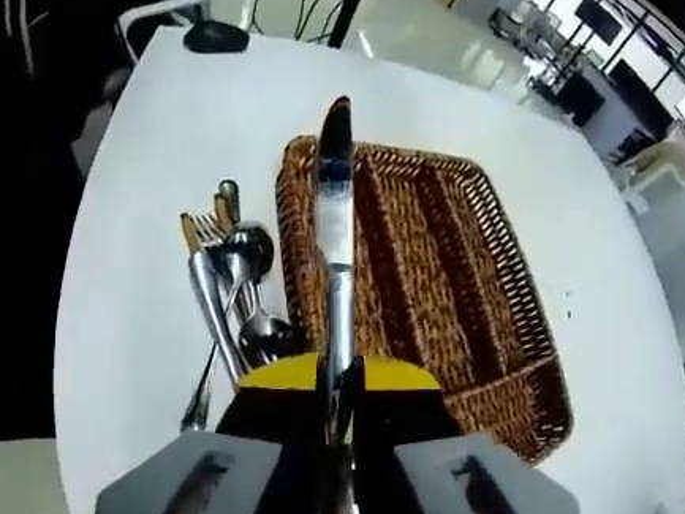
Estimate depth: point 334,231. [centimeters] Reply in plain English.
From where the picture was taken, point 334,231 is about 15.6 cm away.
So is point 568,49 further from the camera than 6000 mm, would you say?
Nope.
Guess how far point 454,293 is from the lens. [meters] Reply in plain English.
The camera is separated from point 454,293 by 0.340 m.
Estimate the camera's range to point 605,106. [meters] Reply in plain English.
Point 605,106 is at a depth of 2.749 m.
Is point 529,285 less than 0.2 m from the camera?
Nope.
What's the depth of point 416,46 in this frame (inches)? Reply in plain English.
Point 416,46 has a depth from the camera of 103.2 in.
